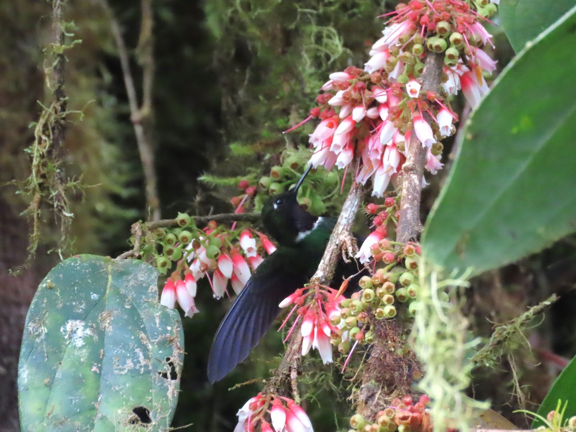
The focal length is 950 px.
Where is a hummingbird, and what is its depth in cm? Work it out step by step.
Pixel: (273, 279)
Edges: (213, 381), (310, 165)
Span in the image = √((310 - 213)² + (381 - 165)²) = 237 px
Real span ≈ 12.4 cm
Distance from the camera = focal length × real span / span in the image = 950 × 12.4 / 237 = 49.7 cm
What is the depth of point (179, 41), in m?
0.613
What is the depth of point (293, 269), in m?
0.507
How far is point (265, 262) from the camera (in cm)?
49.0
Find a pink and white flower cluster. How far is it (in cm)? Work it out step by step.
Pixel: (215, 265)
Edges: (160, 298), (268, 239)
Span in the image = √((268 - 160)² + (298 - 239)²) = 123 px
Real span ≈ 6.0 cm
Distance from the camera = focal length × real span / span in the image = 950 × 6.0 / 123 = 46.3 cm
